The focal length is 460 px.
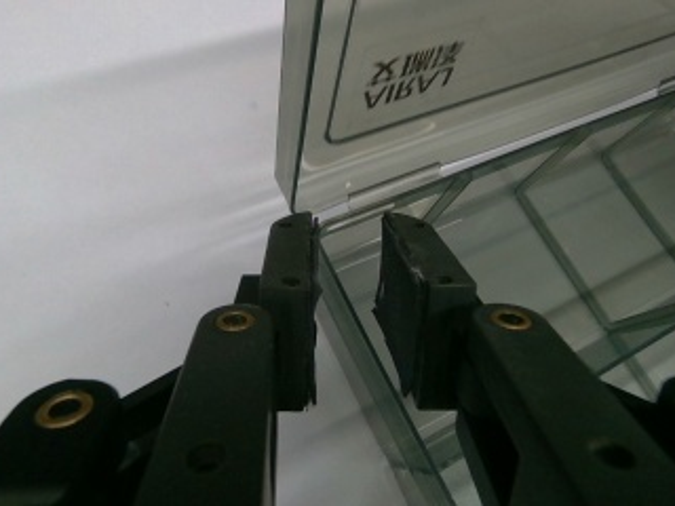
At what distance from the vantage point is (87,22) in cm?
18.1

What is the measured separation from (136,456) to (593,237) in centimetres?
18.3

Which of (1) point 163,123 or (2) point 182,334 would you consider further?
(1) point 163,123

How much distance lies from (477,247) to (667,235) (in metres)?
0.086

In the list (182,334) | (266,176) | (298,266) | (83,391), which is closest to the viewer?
(83,391)

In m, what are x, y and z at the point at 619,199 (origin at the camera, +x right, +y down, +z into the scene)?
(0.117, -0.022, 0.195)

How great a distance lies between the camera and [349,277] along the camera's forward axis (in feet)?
0.523

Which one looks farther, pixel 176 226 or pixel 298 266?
pixel 176 226

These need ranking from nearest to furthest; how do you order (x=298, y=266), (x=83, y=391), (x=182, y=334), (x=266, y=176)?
1. (x=83, y=391)
2. (x=298, y=266)
3. (x=182, y=334)
4. (x=266, y=176)

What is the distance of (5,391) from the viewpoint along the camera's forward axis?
12.7cm

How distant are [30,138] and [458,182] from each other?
0.488ft

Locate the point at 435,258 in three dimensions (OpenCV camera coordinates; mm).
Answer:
(19, 1, 89)

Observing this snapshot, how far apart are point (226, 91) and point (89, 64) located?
0.177ft

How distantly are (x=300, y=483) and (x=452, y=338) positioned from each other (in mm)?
79

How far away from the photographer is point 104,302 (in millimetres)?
142

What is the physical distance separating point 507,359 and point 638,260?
0.153 m

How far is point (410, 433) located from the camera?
107 millimetres

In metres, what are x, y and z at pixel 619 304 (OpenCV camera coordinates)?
(0.106, 0.019, 0.176)

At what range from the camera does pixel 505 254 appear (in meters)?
0.175

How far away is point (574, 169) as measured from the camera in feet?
0.644

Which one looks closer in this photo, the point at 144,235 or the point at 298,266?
the point at 298,266

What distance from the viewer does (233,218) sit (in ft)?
0.528

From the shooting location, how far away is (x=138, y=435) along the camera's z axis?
0.212 feet
